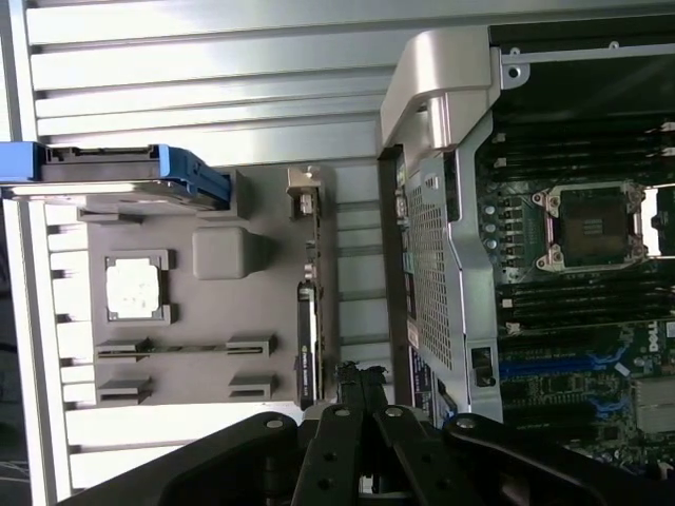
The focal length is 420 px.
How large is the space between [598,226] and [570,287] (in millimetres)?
58

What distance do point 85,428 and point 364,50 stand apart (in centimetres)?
42.5

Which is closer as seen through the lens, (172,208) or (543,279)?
(172,208)

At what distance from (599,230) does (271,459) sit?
1.179 feet

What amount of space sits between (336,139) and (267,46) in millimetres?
103

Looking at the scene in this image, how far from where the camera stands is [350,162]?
14.56 inches

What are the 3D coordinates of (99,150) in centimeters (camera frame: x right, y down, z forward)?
(-12.3, -5.6, 21.4)

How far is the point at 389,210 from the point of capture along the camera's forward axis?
353mm

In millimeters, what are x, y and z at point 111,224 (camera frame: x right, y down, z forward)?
(-191, -29, 350)

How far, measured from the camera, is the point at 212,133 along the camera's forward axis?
1.212 ft

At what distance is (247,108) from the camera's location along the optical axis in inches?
14.51

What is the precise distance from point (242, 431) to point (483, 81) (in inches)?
7.46

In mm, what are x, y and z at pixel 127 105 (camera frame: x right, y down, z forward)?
(-187, -136, 369)

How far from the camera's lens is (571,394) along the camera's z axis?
1.177 feet

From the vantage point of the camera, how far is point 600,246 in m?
0.35

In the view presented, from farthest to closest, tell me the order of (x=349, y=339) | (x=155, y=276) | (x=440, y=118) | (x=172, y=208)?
(x=349, y=339)
(x=155, y=276)
(x=172, y=208)
(x=440, y=118)

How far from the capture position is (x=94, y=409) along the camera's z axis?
375 mm

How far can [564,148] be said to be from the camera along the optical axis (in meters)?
0.35

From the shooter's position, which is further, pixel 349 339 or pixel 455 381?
pixel 349 339

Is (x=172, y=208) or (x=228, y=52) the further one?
(x=228, y=52)

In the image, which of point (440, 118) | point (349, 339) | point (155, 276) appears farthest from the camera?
point (349, 339)

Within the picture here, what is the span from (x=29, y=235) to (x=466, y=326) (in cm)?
38.2

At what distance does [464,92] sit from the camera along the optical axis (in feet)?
0.67
